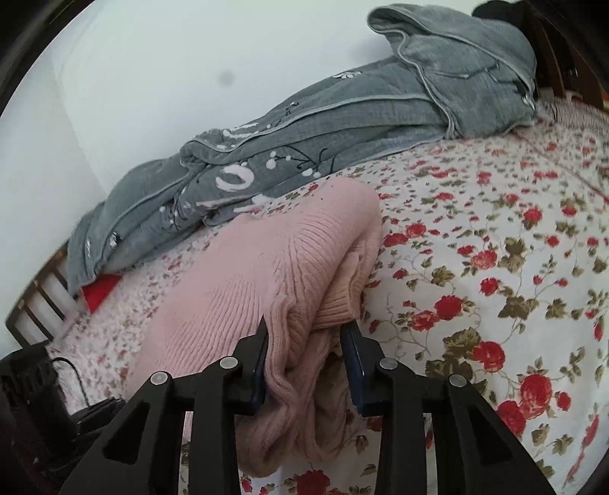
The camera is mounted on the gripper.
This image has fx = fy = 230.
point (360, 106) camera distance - 35.8 centimetres
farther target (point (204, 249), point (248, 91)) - point (248, 91)
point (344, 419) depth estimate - 9.4 centimetres
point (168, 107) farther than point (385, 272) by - 50.7 centimetres
